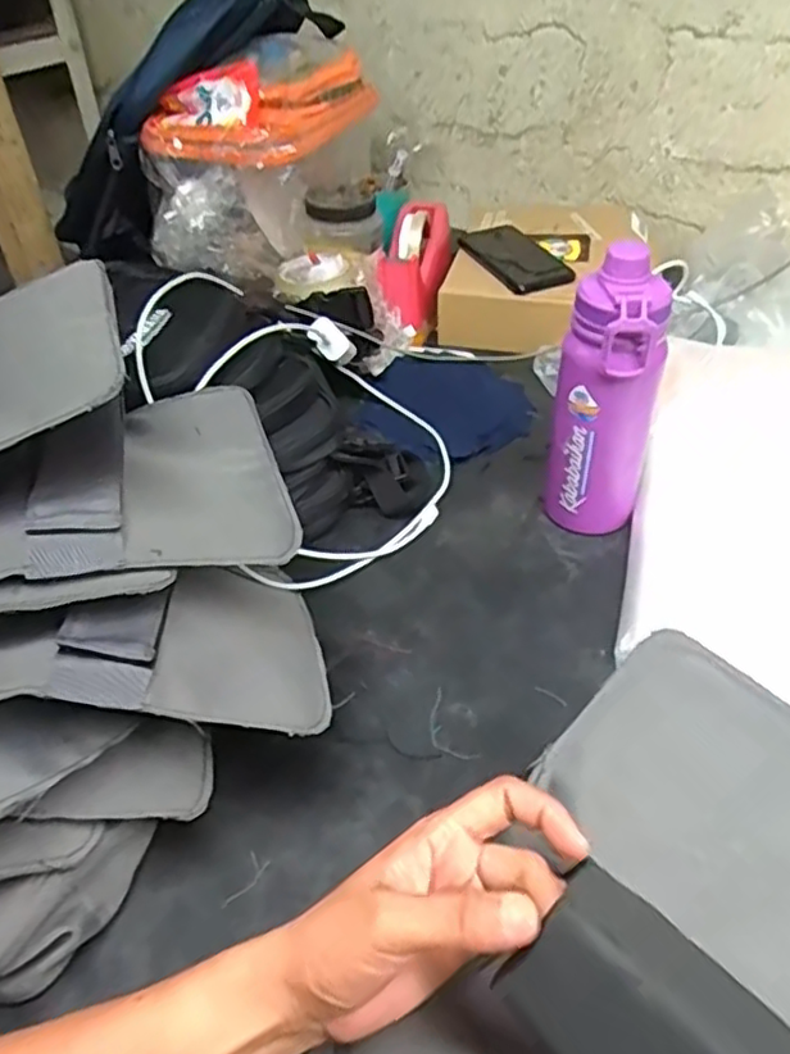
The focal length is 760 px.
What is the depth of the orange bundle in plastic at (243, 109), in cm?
94.1
